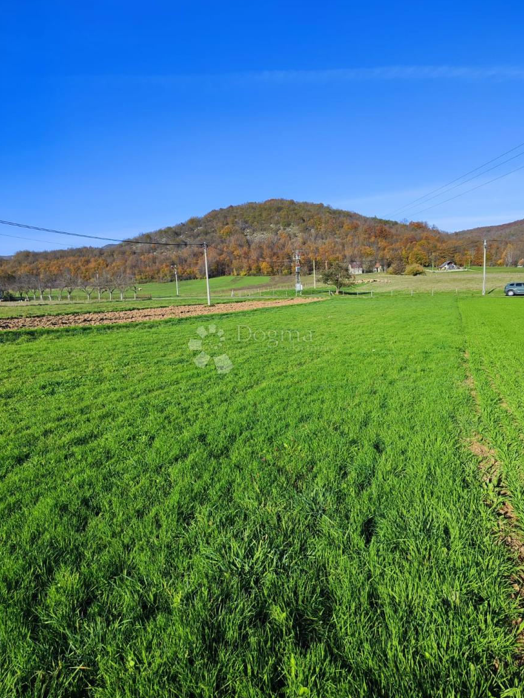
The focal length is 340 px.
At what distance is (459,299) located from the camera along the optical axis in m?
42.5

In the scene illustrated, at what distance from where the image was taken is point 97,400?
6678 millimetres

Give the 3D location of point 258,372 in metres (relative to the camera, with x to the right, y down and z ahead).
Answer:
(-0.08, 0.60, 8.93)

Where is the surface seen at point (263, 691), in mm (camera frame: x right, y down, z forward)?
(9, 1747, 1747)

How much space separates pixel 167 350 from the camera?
12.5 metres

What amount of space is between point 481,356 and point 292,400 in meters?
7.08

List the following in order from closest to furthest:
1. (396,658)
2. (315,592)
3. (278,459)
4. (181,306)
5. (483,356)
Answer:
(396,658)
(315,592)
(278,459)
(483,356)
(181,306)

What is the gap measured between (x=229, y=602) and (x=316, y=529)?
1011 mm

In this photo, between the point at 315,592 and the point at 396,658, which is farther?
the point at 315,592

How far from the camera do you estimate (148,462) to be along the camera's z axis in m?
4.19

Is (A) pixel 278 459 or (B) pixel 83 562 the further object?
(A) pixel 278 459

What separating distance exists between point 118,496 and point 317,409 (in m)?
3.54

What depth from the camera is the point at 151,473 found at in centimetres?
393

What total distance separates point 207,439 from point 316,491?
190cm

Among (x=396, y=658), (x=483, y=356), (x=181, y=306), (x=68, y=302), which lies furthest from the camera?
(x=68, y=302)

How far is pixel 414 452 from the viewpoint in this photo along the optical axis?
431cm

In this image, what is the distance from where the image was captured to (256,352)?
11694 millimetres

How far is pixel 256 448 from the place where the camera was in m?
4.55

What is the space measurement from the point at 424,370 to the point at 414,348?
10.8 ft

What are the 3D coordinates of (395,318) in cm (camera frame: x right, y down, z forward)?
(885, -204, 2287)

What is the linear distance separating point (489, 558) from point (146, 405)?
545 cm

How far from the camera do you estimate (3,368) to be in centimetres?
968

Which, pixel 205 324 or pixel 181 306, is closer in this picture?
pixel 205 324
